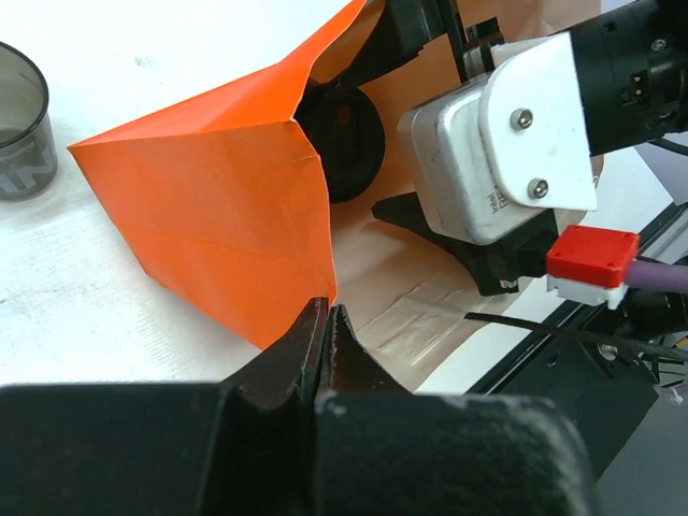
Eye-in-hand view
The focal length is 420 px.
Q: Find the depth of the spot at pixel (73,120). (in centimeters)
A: Around 36.3 cm.
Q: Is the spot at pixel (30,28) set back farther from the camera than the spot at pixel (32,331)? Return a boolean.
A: True
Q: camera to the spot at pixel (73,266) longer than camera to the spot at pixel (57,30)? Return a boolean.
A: False
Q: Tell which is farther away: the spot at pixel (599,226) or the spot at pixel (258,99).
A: The spot at pixel (599,226) is farther.
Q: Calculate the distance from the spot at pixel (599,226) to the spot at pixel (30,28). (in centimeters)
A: The distance is about 67.6 cm.
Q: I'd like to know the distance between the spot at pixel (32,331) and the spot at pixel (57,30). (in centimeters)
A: Close to 28.0 cm.
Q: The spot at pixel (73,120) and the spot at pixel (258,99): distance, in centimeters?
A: Roughly 32.1 cm in a straight line.
